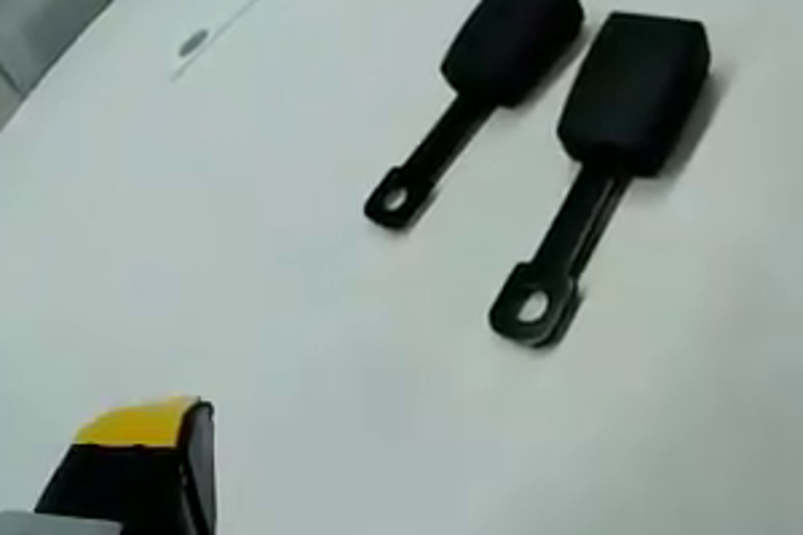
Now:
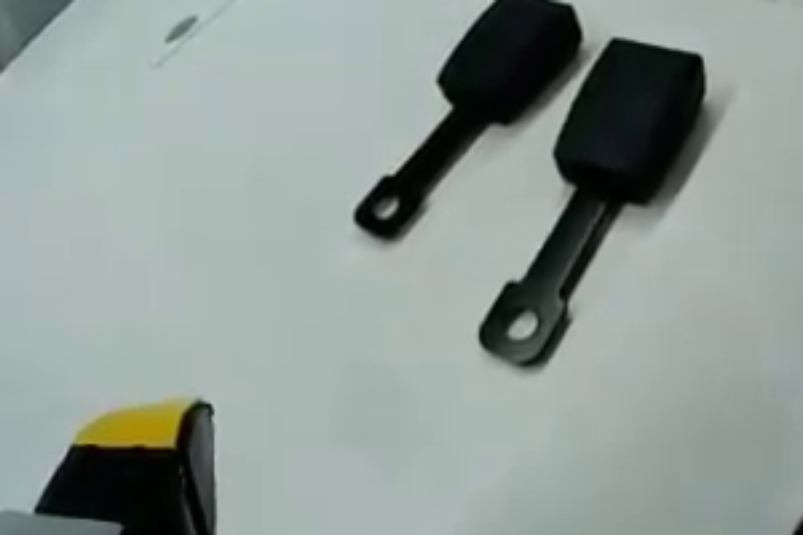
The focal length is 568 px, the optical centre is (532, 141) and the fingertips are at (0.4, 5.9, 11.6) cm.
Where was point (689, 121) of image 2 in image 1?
[694, 90]
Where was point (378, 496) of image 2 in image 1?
[391, 489]
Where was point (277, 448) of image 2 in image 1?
[289, 445]
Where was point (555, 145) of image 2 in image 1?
[559, 124]
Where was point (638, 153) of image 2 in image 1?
[643, 126]
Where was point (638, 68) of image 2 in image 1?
[639, 40]
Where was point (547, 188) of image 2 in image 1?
[553, 167]
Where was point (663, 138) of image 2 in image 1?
[669, 109]
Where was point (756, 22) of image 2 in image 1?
out of view
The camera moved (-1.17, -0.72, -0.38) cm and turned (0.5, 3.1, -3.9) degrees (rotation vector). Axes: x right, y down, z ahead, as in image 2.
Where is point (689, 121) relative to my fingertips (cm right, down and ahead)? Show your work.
Match in image 1: (694, 90)
Lens distortion: small
Without the rotation = (694, 90) rotated by (-0.5, -3.1, 3.9) degrees = (664, 106)
Shift in x = 664 - 689 = -25 px
Pixels from centre = 664 - 532 = 132 px
Depth = (focal length * move right - pixels from centre * move ahead) / shift = (568 * (-1.17) - 132 * (-0.38)) / (-25) = (-664.56 - (-50.16)) / (-25) = -614.4 / (-25) = 24.6 cm
Right of the camera ≈ 7.0 cm
Down from the camera ≈ -0.9 cm
From the fingertips = (right, down, depth) - fingertips = (7.0, -0.9, 24.6) - (0.4, 5.9, 11.6) = (6.6, -6.8, 13.0) cm
Between the fingers? no
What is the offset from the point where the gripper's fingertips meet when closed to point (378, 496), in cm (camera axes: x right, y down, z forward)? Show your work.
Match in image 1: (391, 489)
Lens distortion: significant, but it mostly cancels in the depth
Without the rotation = (391, 489) rotated by (-0.5, -3.1, 3.9) degrees = (333, 490)
Shift in x = 333 - 378 = -45 px
Pixels from centre = 333 - 532 = -199 px
Depth = (focal length * move right - pixels from centre * move ahead) / shift = (568 * (-1.17) - (-199) * (-0.38)) / (-45) = (-664.56 - 75.62) / (-45) = -740.18 / (-45) = 16.4 cm
Right of the camera ≈ -5.4 cm
Down from the camera ≈ 12.3 cm
From the fingertips = (right, down, depth) - fingertips = (-5.4, 12.3, 16.4) - (0.4, 5.9, 11.6) = (-5.8, 6.4, 4.8) cm
Between the fingers? no
